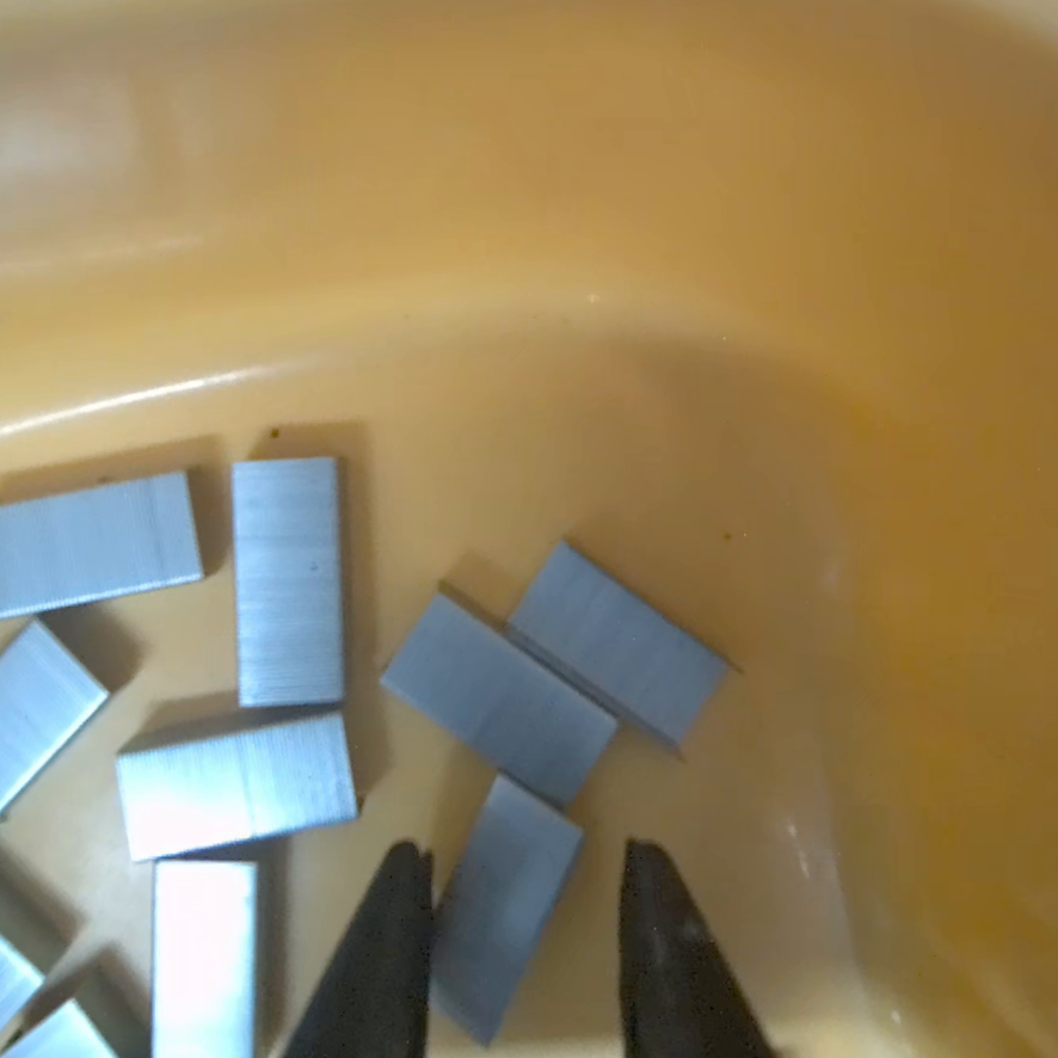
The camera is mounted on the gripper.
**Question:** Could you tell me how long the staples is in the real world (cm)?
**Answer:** 3 centimeters

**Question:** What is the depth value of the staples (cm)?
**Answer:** 10 centimeters

